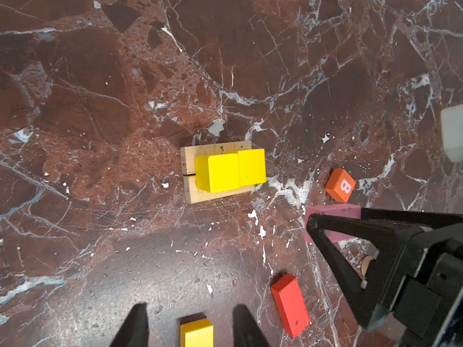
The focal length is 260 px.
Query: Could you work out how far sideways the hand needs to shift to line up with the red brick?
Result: The left/right gap between the gripper fingers and the red brick measures 11.3 centimeters to the right.
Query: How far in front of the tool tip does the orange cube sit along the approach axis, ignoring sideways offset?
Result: The approach-axis offset between the TCP and the orange cube is 22.4 centimeters.
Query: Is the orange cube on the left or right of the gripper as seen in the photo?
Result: For alignment with the orange cube, the direction of travel is right.
